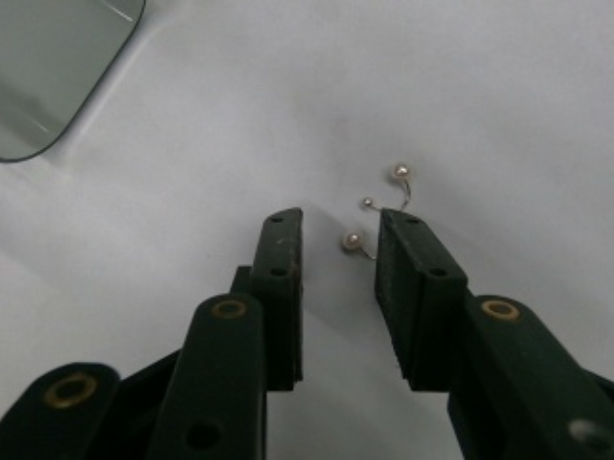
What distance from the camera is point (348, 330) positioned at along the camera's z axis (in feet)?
0.381

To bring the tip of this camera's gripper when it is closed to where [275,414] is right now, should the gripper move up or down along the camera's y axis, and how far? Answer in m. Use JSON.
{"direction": "down", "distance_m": 0.043}

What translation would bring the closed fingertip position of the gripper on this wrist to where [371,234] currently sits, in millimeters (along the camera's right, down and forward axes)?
(9, -7, 4)

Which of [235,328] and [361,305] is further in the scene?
[361,305]

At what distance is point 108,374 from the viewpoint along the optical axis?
0.198ft

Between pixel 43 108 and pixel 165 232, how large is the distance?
44mm

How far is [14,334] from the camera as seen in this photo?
0.376ft

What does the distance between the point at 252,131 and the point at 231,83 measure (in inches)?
0.58

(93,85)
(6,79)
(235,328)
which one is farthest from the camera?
(93,85)

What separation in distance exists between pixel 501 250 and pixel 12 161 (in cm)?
13.8

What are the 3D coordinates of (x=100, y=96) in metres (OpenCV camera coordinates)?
(-0.058, -0.037, 0.116)

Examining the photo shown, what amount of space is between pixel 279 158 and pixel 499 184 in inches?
2.45

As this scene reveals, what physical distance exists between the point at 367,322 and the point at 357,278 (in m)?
0.013

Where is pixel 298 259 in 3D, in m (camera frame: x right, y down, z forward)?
(-0.002, 0.006, 0.086)

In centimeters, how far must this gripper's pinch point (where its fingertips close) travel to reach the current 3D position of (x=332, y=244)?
0.6

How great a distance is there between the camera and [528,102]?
11.7 cm

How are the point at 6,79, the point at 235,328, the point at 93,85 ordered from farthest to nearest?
the point at 93,85 > the point at 6,79 > the point at 235,328

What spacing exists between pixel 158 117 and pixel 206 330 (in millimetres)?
74

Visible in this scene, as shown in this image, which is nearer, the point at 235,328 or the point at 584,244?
the point at 235,328

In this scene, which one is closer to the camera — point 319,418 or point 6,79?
point 6,79

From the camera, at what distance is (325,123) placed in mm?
116

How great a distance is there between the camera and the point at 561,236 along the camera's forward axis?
0.384 ft

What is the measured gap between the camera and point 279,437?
0.379ft

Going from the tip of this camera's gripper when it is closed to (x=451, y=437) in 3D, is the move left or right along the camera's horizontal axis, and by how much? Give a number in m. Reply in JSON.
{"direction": "right", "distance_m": 0.032}

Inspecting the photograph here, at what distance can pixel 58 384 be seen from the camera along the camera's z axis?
58 millimetres

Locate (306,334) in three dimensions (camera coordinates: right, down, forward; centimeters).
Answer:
(0.0, 2.9, 11.6)

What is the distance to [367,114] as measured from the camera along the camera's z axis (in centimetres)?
11.7
